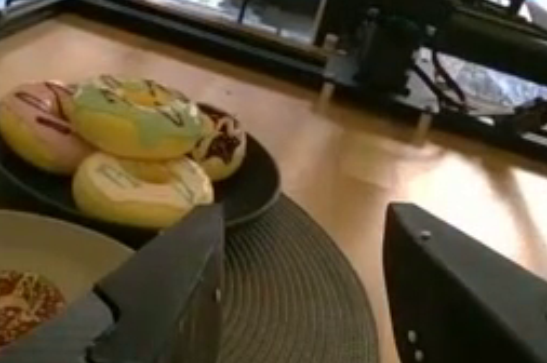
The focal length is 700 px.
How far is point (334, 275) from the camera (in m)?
0.44
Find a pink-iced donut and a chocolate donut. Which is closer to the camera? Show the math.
Pink-iced donut: at (39, 137), depth ≈ 42.7 cm
Chocolate donut: at (11, 301), depth ≈ 31.1 cm
Depths: 31.1 < 42.7
Answer: chocolate donut
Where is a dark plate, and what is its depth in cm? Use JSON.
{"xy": [247, 193], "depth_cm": 47.1}
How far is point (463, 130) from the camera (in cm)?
75.8
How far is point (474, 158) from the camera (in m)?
0.71
